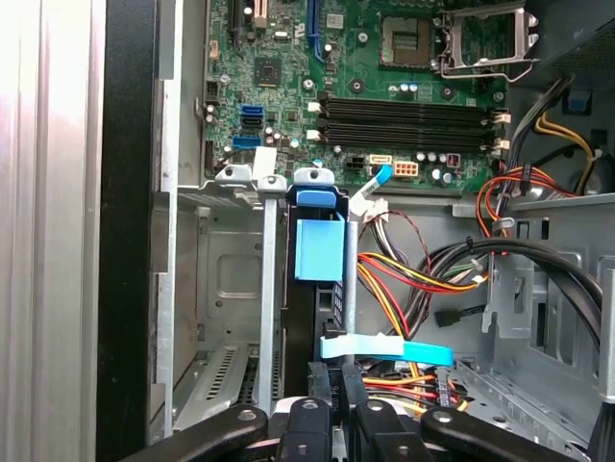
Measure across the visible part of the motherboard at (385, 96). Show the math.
True span ≈ 24.1 cm
Edge pixels: (205, 96), (504, 96)
Apparent span = 504 − 205 = 299 px
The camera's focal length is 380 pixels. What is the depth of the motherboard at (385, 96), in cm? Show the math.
Distance = focal length × true span ÷ apparent span = 380 × 24.1 ÷ 299 = 30.6 cm
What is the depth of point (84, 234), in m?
0.31
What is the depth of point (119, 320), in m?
0.14
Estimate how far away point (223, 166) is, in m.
0.30
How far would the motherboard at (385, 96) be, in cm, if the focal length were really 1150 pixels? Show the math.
Distance = focal length × true span ÷ apparent span = 1150 × 24.1 ÷ 299 = 92.7 cm
